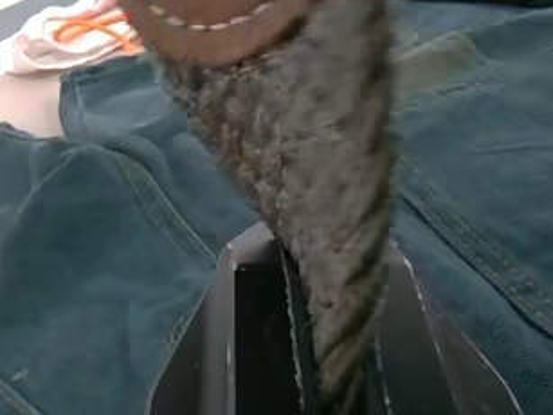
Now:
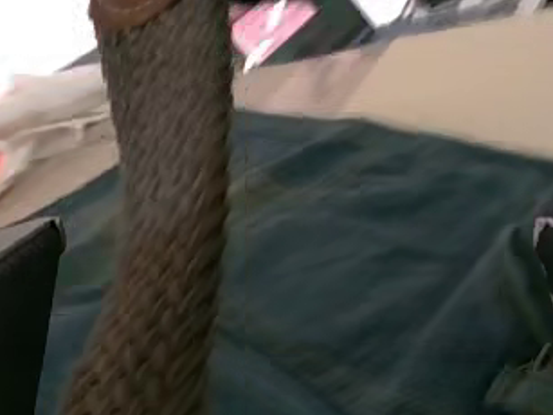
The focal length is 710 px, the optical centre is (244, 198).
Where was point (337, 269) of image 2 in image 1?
[540, 158]
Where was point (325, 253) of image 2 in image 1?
[527, 137]
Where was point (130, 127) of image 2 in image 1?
moved
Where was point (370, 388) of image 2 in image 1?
out of view
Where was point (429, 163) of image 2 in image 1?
out of view
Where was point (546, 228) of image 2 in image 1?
on the gripper
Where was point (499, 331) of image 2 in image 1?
out of view
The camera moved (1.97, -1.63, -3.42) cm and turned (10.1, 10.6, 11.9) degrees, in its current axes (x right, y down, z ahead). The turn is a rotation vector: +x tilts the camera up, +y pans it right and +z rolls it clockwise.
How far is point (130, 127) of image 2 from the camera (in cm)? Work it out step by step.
Match in image 1: it moved, so can't triangulate
Depth ≈ 13.1 cm
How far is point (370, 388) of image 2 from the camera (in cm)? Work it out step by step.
Match in image 1: out of view, so can't triangulate
Depth ≈ 24.4 cm
